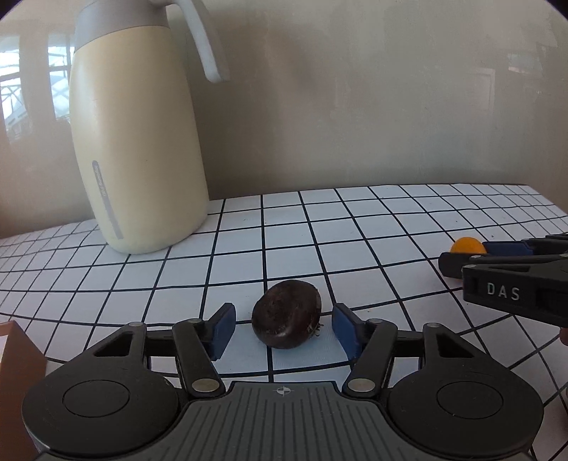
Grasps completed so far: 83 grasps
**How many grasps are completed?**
83 grasps have been completed.

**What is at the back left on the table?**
A tall jug with a handle

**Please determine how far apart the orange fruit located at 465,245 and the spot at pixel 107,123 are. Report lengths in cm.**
30.9 cm

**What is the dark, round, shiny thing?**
Probably a small fruit

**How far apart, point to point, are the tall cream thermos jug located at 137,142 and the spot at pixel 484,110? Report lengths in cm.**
48.7 cm

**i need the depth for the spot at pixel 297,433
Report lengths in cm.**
4.5 cm

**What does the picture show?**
A black gripper reaches toward a dark round object on a white surface with a black grid, with a cream jug behind it.

